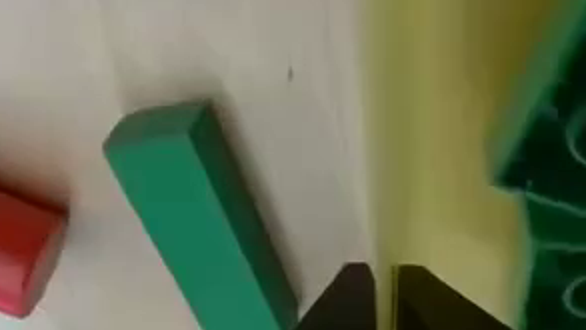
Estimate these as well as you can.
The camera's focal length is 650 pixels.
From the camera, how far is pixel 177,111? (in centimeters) 15 cm
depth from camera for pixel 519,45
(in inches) 5 in
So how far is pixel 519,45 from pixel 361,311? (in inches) 3 in
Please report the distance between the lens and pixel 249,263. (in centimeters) 16 cm
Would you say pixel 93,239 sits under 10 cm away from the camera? No
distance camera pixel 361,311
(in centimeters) 8 cm
